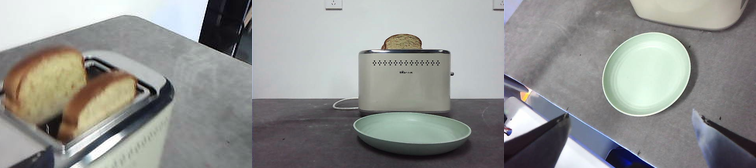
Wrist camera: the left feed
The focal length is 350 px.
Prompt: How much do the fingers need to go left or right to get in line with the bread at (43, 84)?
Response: Left by 14.5 cm

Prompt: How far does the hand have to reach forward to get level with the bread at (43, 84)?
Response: 25.4 cm

